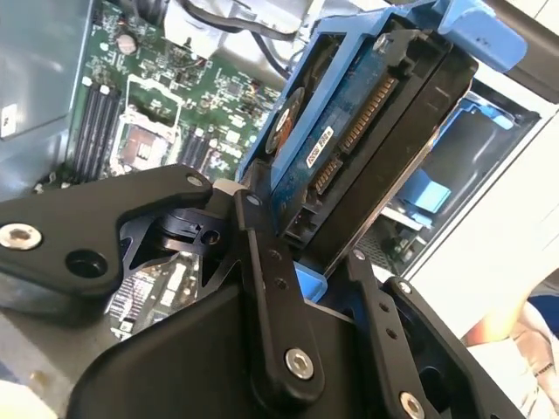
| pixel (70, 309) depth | 6.2 cm |
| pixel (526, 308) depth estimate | 81.4 cm |
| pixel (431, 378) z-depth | 9.5 cm |
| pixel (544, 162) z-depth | 47.6 cm |
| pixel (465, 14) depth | 8.3 cm |
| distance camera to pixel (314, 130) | 12.7 cm |
